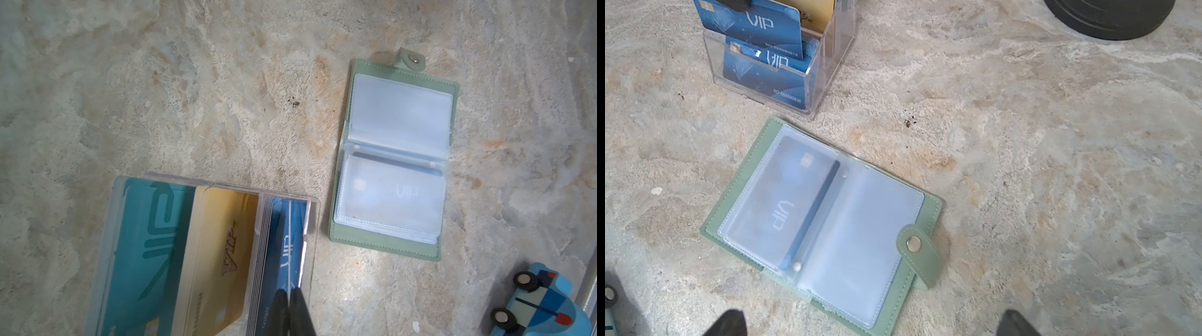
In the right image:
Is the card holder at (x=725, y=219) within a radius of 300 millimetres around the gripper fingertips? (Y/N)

Y.

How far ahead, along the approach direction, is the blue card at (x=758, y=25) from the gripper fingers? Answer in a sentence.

Looking down the gripper's axis, the fingertips are behind the blue card at (x=758, y=25) by 8.4 inches.

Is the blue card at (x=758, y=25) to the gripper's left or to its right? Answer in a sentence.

Compared with the jaws, the blue card at (x=758, y=25) is off to the left.

